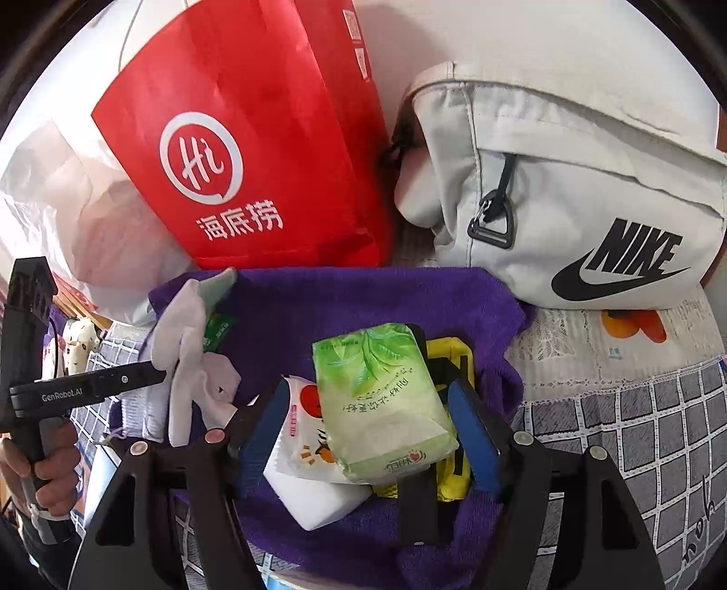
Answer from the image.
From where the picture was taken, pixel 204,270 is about 11.0in away.
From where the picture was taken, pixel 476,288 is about 7.2in away.
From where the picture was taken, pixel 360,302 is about 8.9in away.
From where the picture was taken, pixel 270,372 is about 8.6in away.
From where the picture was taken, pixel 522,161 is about 5.2in away.
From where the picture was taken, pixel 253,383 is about 8.5in away.
